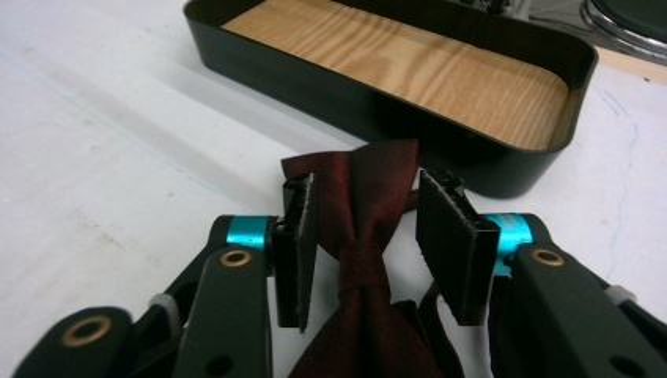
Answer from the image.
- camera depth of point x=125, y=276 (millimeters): 121
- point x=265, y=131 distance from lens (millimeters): 168
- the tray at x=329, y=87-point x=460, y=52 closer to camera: tray at x=329, y=87
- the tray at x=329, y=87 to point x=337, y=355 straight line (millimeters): 112
